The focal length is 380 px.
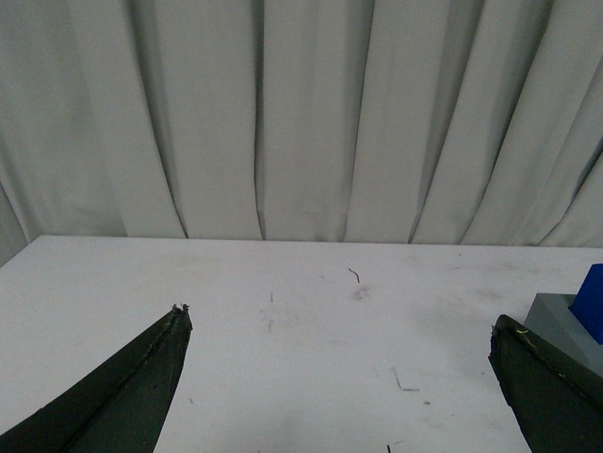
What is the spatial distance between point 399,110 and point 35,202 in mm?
560

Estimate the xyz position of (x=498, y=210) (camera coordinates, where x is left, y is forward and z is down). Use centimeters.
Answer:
(-30.5, 57.7, -3.2)

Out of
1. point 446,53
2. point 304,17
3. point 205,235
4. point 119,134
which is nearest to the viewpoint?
point 304,17

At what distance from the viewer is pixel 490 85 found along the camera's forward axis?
0.464 meters

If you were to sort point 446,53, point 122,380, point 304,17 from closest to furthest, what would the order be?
point 122,380, point 304,17, point 446,53

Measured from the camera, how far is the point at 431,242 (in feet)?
2.046

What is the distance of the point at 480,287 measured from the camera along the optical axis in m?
0.535

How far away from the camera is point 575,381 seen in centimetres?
7.3

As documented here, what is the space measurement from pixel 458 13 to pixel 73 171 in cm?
54.8

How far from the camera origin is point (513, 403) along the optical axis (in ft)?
0.292

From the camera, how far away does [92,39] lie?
42.4 centimetres

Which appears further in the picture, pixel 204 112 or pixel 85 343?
pixel 204 112

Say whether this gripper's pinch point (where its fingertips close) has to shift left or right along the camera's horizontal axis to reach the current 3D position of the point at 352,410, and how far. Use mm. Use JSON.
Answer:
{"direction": "right", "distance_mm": 42}

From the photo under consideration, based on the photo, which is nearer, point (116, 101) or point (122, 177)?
point (116, 101)

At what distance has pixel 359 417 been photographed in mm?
358

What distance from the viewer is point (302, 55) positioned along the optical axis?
1.434 feet

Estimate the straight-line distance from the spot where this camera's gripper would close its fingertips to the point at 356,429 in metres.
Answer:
0.299

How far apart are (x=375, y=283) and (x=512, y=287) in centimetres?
19.9

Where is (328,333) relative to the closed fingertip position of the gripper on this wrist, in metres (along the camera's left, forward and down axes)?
(-0.024, 0.349, 0.100)

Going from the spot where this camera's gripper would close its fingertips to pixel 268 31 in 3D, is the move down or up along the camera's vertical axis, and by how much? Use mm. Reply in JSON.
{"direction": "up", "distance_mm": 247}

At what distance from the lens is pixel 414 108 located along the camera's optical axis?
473 mm

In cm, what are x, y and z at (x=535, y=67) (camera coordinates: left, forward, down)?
(-28.2, 44.8, -19.7)

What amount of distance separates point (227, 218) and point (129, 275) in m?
0.162

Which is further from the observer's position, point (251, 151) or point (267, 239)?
point (267, 239)

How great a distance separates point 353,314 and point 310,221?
173 millimetres

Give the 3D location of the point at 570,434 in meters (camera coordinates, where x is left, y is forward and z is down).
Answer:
(-0.053, 0.074, 0.040)

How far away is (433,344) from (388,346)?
5.4 centimetres
